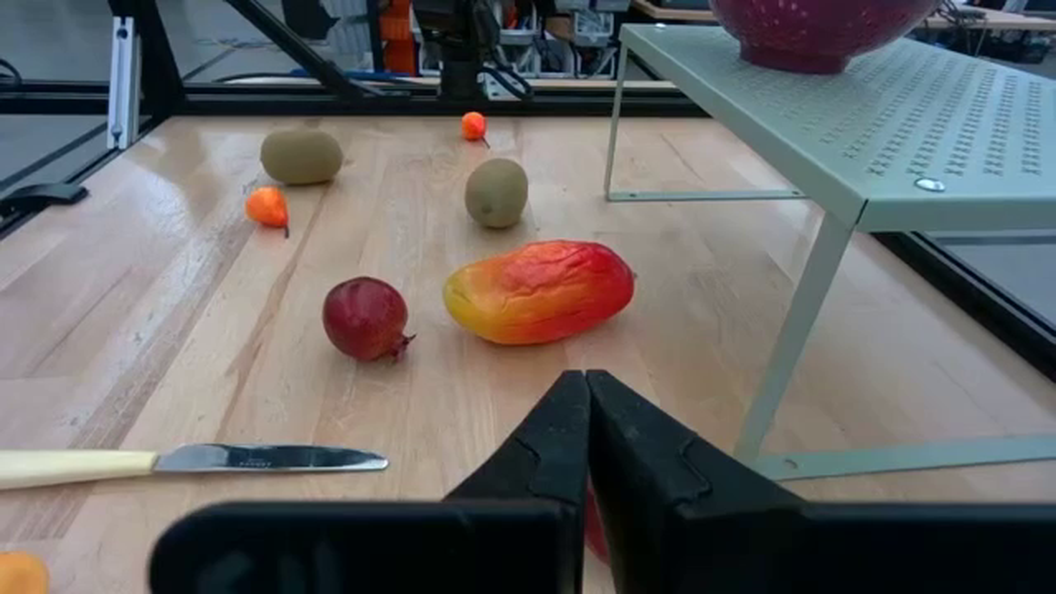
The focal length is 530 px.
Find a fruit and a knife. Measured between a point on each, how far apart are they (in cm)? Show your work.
Fruit: at (537, 294), depth ≈ 31.8 cm
Knife: at (30, 469), depth ≈ 24.4 cm
Offset in the image plane ≈ 25.0 cm
Depth offset = 31.8 - 24.4 = 7.4 cm
Straight-line distance = sqrt(offset in the image plane^2 + depth offset^2) = sqrt(25.0^2 + 7.4^2) = 26.1 cm
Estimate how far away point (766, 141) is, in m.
0.231
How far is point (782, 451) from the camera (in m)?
0.282
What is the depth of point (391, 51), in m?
2.673
